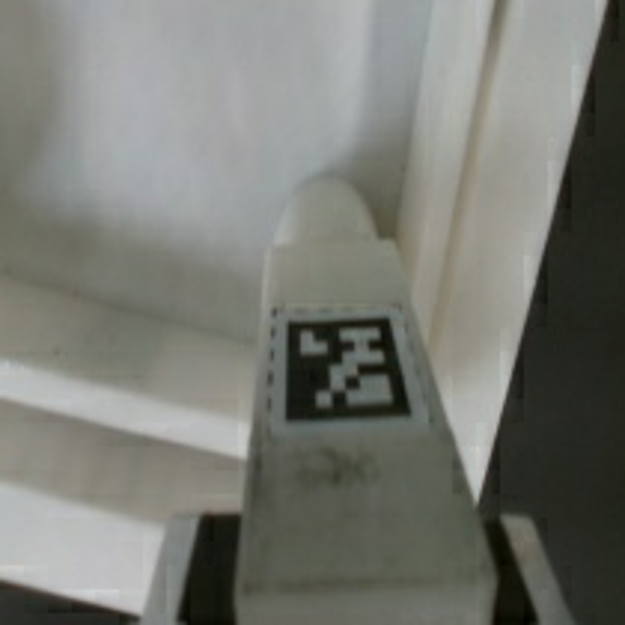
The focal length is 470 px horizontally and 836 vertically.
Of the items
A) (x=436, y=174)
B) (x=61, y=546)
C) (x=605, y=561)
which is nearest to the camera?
(x=436, y=174)

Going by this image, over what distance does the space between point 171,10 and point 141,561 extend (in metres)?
0.09

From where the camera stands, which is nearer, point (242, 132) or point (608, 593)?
point (242, 132)

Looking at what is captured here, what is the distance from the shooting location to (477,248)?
0.12 m

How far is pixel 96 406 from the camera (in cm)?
12.9

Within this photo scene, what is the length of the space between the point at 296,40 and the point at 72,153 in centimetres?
6.5

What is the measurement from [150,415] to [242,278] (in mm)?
35

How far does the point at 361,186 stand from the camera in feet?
0.45

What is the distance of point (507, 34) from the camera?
104 mm

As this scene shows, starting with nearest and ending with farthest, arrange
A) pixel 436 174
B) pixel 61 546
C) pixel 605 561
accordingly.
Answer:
pixel 436 174 < pixel 61 546 < pixel 605 561

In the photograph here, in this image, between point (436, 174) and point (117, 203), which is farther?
point (117, 203)

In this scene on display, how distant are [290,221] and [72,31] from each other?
0.210ft

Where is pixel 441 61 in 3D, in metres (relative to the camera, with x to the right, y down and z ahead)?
(0.032, -0.035, 0.115)

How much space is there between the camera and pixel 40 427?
5.41 inches

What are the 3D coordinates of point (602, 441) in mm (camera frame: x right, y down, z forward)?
(102, 25, 165)

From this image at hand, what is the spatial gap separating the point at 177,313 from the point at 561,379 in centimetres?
12.6

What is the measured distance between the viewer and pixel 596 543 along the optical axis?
17.6cm

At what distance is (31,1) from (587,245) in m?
0.16

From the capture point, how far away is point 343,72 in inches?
5.11

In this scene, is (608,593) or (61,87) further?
(608,593)

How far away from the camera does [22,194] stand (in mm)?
135

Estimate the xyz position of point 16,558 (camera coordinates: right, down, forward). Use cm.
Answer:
(-8.3, 3.9, 13.3)

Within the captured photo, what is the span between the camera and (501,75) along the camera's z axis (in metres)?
0.11
